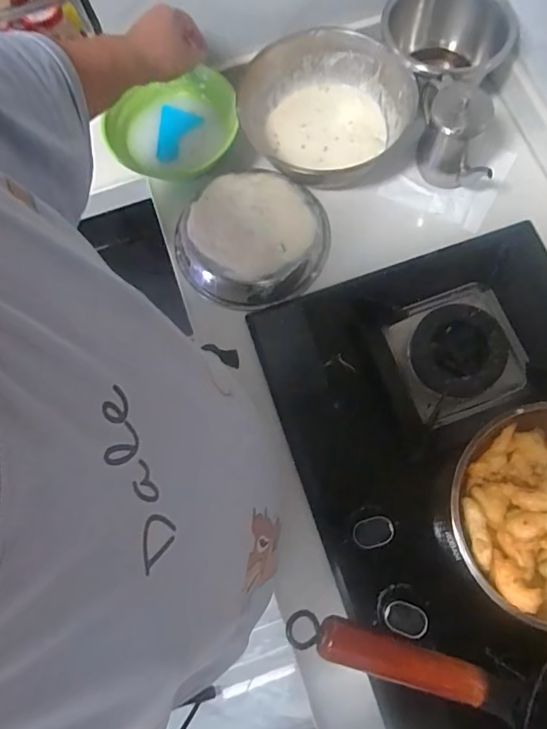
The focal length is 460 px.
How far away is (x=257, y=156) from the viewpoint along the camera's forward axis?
0.694m

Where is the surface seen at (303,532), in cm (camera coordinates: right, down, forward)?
(4.0, 20.8, 54.7)

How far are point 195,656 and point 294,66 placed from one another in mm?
808

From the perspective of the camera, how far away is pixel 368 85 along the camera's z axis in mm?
748

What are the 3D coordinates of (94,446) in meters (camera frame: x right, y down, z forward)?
(-0.090, 0.043, 0.242)

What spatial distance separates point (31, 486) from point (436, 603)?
48.4cm

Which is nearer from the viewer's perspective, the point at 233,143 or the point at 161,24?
the point at 161,24

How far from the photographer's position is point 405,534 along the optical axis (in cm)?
54.0

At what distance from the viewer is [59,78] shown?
1.535 feet

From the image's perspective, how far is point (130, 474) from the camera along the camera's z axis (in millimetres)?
257

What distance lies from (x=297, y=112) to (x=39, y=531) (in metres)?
0.739

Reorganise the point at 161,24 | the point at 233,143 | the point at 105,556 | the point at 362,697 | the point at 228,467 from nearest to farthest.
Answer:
1. the point at 105,556
2. the point at 228,467
3. the point at 362,697
4. the point at 161,24
5. the point at 233,143

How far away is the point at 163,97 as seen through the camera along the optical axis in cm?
76.3

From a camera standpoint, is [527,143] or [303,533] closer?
[303,533]

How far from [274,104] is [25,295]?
0.667 meters

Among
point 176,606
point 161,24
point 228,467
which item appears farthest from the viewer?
point 161,24

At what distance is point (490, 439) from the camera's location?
1.706 ft

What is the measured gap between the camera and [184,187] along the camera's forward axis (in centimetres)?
75.1

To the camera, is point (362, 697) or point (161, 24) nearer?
point (362, 697)

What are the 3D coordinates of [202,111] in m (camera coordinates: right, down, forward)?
(-0.103, -0.388, 0.755)

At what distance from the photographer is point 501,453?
1.668 feet

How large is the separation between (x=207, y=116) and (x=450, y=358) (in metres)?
0.532

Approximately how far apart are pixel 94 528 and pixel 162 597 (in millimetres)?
57
